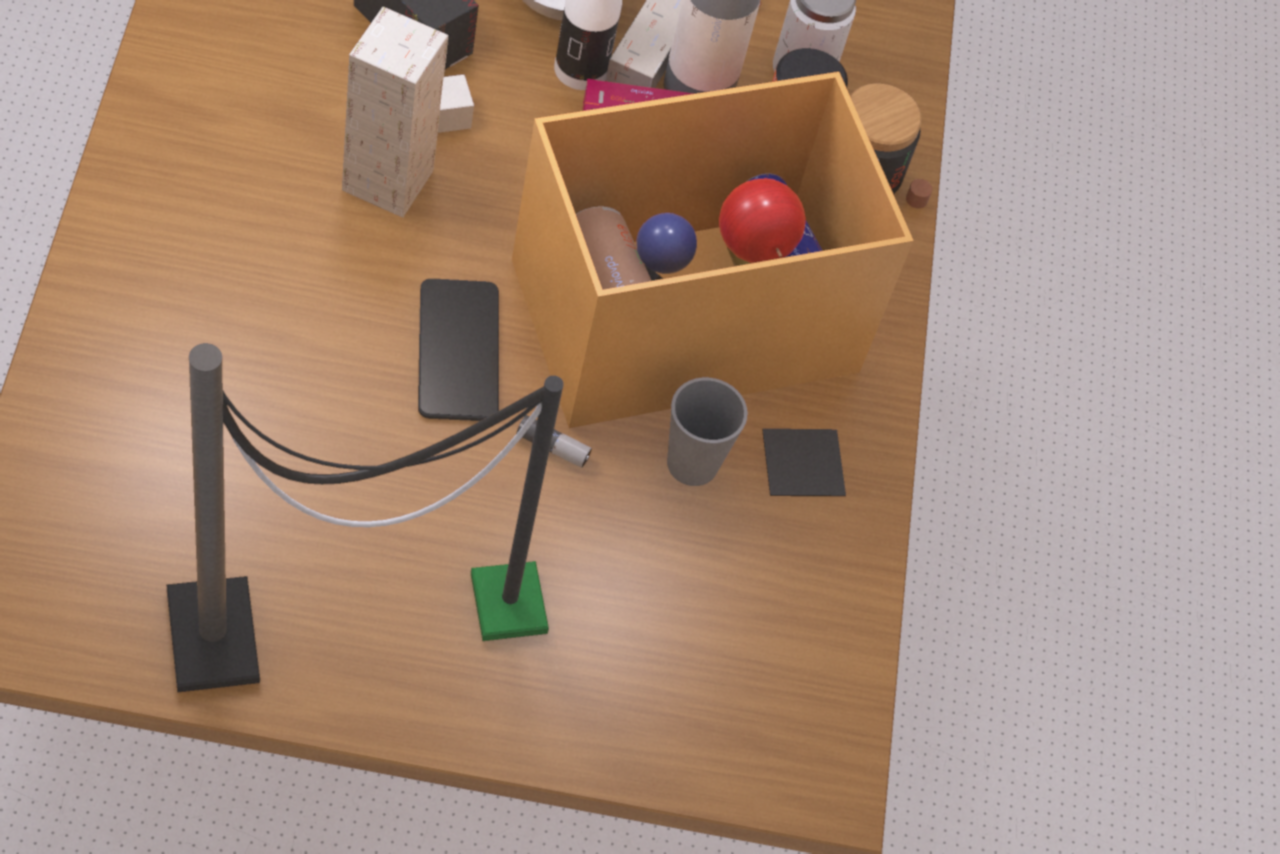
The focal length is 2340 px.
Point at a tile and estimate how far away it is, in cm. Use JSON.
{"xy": [803, 462], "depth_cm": 223.5}
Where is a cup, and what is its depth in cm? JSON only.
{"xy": [703, 429], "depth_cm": 221.1}
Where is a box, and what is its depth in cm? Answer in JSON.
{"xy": [393, 111], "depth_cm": 219.4}
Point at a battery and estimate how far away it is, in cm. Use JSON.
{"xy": [561, 445], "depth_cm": 218.7}
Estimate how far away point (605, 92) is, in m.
2.40
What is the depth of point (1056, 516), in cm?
308.7
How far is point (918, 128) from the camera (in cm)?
235.1
